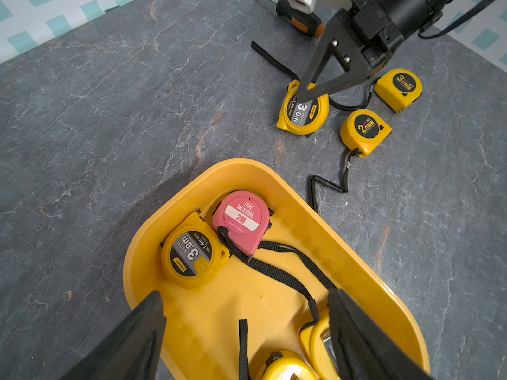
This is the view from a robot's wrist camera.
The gripper is lined up with the tray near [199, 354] once it moves 4 cm left and 12 cm down.
The fingertips would come level with the tray after a forward move of 4 cm.
The forward offset of the pink tape measure from the gripper's fingertips along the gripper's pointing direction is 13 cm.
